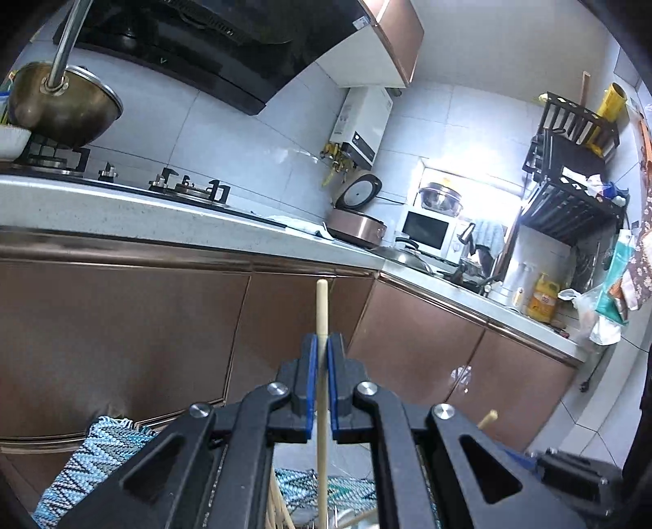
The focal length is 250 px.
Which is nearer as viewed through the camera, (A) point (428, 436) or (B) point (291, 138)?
(A) point (428, 436)

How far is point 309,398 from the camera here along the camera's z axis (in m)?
0.077

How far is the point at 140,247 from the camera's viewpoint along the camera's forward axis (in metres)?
0.246

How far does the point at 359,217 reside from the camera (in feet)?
4.226

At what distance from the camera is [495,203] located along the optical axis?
1204mm

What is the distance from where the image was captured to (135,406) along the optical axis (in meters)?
0.290

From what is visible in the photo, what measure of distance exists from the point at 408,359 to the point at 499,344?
0.347m

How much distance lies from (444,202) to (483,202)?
0.885ft

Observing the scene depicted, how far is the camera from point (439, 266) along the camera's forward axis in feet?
4.176

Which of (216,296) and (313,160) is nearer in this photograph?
(216,296)

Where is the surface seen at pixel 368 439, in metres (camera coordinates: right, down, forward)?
(0.015, 0.053, 0.067)

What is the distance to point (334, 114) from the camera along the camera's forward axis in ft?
3.887

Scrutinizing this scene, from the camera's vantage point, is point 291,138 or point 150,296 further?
point 291,138

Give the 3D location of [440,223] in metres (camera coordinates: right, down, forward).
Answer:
(0.663, -0.286, 1.275)

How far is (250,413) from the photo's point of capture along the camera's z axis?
6.8cm

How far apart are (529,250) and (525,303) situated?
0.294 metres

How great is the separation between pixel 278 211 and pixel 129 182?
0.715 m

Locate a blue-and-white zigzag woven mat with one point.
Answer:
(98, 456)
